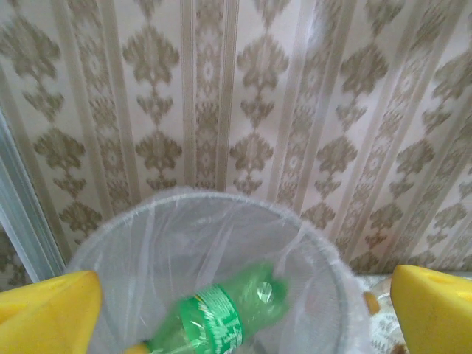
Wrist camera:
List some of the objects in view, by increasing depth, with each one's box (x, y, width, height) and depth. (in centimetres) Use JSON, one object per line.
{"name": "green plastic bottle", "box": [145, 263, 143, 91], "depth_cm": 24.1}
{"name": "white trash bin", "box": [66, 189, 305, 165], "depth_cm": 38.1}

